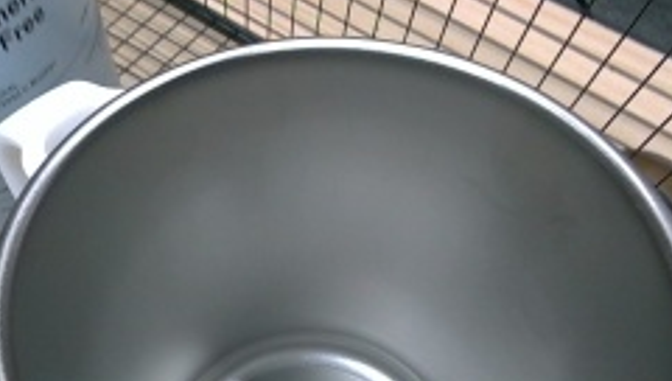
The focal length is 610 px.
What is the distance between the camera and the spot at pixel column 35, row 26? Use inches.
About 5.0 in.
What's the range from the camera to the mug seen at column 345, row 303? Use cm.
About 10.8 cm.
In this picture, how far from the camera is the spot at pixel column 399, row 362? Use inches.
About 4.3 in.
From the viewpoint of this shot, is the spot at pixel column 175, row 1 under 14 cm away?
Nope.
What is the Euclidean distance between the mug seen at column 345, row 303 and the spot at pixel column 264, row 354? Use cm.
About 1.8 cm.
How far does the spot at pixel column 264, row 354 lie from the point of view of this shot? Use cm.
About 11.0 cm.
